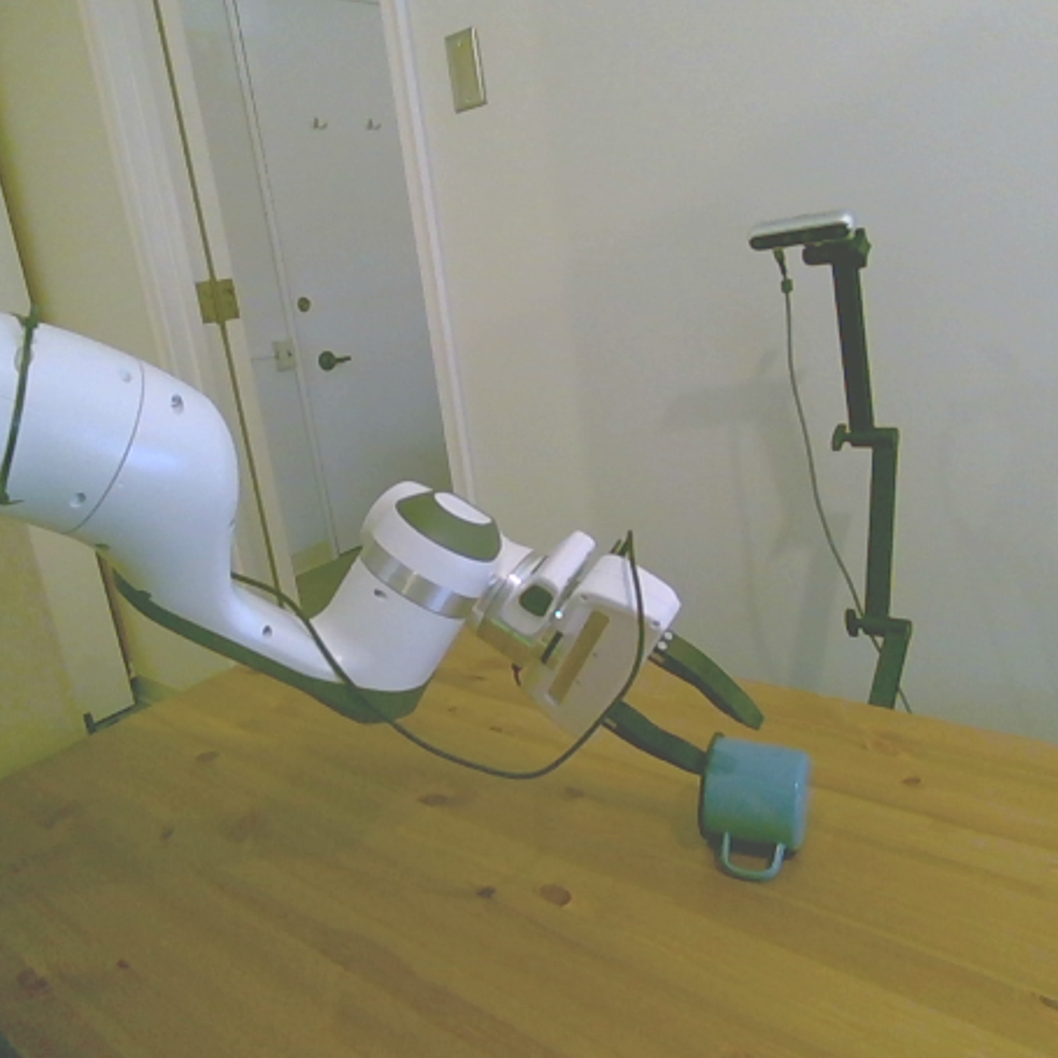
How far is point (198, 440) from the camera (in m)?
0.518
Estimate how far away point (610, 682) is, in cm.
73.8
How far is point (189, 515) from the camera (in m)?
0.525
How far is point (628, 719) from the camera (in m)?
0.768
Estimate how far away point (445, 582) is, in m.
0.654
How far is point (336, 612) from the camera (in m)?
0.678
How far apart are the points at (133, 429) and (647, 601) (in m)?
0.371
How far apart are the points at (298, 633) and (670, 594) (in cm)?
27.2
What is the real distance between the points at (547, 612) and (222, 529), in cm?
26.5
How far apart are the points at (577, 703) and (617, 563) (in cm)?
15.1
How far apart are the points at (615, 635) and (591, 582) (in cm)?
5.1
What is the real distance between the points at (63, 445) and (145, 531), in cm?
6.8
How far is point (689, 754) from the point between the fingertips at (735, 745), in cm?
4.6
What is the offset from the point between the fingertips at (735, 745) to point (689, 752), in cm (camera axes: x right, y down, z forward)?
-3.1, 1.4, 3.2
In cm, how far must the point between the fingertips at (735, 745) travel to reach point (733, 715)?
5.0
